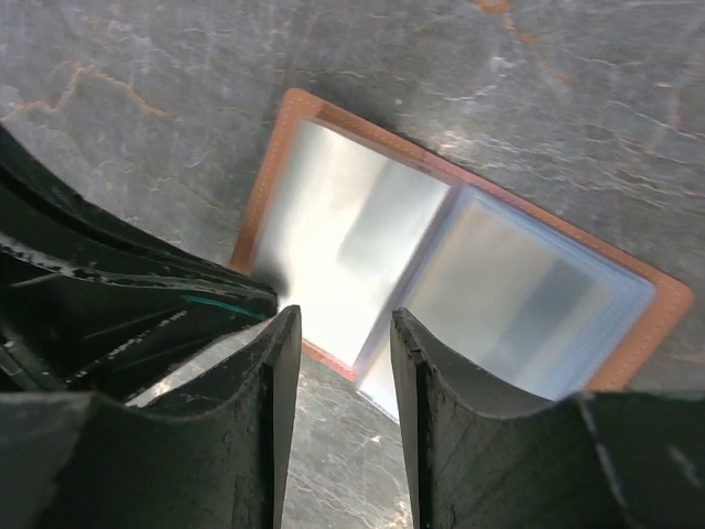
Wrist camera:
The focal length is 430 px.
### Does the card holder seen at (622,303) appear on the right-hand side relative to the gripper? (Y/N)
Y

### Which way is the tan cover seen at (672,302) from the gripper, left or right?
right

